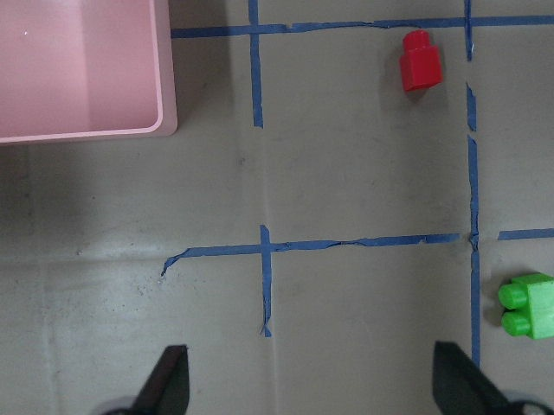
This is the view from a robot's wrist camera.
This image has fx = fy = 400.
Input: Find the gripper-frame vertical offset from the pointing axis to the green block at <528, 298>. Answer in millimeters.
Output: The up/down move of the end effector in its own frame that lines it up with the green block at <528, 298> is 66 mm down.
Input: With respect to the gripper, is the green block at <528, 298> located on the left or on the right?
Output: I'm going with right.
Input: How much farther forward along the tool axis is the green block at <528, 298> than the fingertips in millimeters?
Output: 266 mm ahead.
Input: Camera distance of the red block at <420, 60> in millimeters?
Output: The camera is 411 mm from the red block at <420, 60>.
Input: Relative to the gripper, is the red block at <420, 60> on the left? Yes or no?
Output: no
